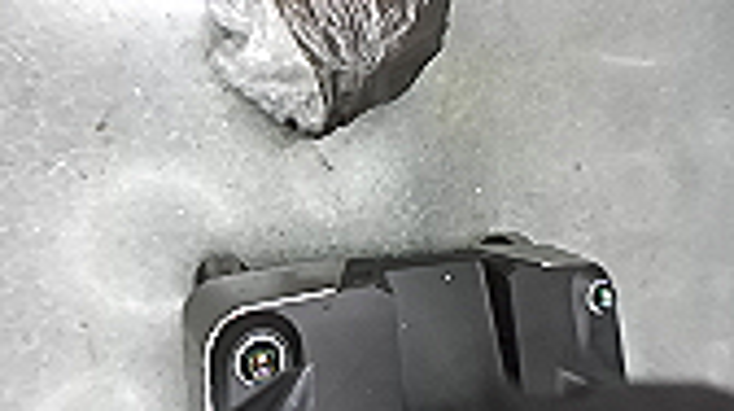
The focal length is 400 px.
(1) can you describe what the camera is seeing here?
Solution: a crumpled, shiny dark object that looks like a plastic bag sits at the top of the view on a pale grey, speckled floor. at the bottom is a dark grey piece of hardware with rounded corners and a round fastener near each side, probably part of the gripper. the picture is quite blurry and grainy.
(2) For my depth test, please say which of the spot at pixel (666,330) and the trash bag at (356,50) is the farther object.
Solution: the spot at pixel (666,330)
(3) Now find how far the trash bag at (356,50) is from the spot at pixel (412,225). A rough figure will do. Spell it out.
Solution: forty-one centimetres
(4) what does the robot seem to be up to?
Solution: it looks like it's reaching toward a crumpled bag on the floor, maybe to pick it up.
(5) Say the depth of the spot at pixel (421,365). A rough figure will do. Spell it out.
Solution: fifty-five centimetres
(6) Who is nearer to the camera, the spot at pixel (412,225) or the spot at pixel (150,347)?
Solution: the spot at pixel (150,347)
